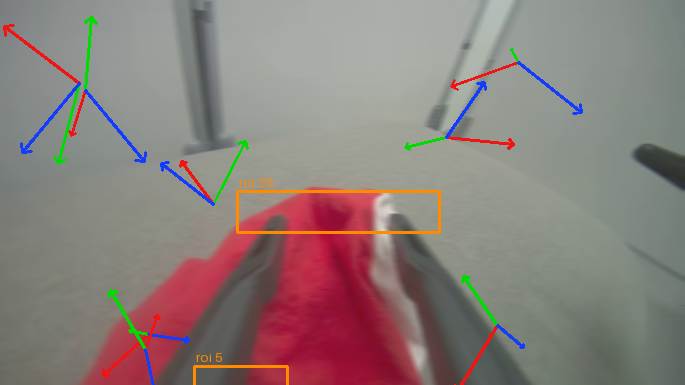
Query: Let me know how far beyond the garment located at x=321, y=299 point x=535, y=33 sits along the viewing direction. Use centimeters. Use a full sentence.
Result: Along the optical axis, point x=535, y=33 is offset behind the garment located at x=321, y=299 by 71.7 cm.
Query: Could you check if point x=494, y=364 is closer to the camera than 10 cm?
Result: Yes
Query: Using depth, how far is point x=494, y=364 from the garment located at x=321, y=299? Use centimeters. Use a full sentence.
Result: The garment located at x=321, y=299 lies at a distance from point x=494, y=364 of about 7.5 cm.
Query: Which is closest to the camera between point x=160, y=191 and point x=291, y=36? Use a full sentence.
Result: Between point x=160, y=191 and point x=291, y=36, the one closer to the camera is point x=160, y=191.
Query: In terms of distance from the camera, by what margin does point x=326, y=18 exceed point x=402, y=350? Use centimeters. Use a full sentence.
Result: Depth-wise, point x=326, y=18 exceeds point x=402, y=350 by 50.5 cm.
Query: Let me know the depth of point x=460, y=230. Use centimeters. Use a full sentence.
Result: The distance from the camera to point x=460, y=230 is 28.3 cm.
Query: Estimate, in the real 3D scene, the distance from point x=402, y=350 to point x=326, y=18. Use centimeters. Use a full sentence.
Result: The straight-line distance between point x=402, y=350 and point x=326, y=18 is 72.3 cm.
